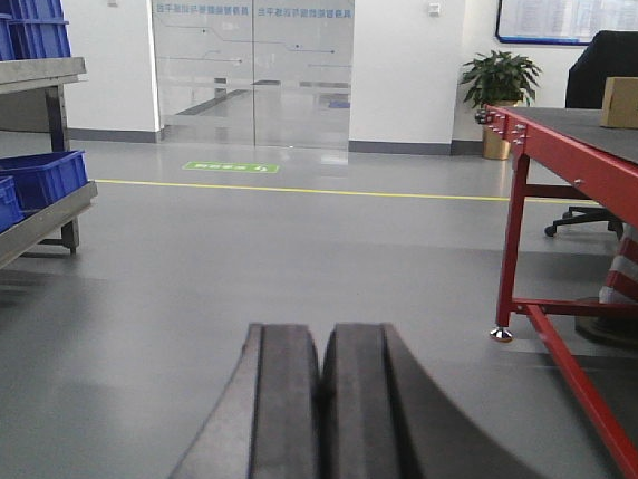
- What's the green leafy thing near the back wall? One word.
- Plant
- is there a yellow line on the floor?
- Yes, across the back.
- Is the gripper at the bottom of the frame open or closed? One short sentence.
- The gripper is closed, with its two fingers together.
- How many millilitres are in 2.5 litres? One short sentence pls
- There are 2,500 millilitres in 2.5 litres.
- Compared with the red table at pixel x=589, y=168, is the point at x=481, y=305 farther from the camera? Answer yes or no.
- Yes.
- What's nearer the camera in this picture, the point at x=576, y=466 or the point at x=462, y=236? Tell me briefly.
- It's the point at x=576, y=466.
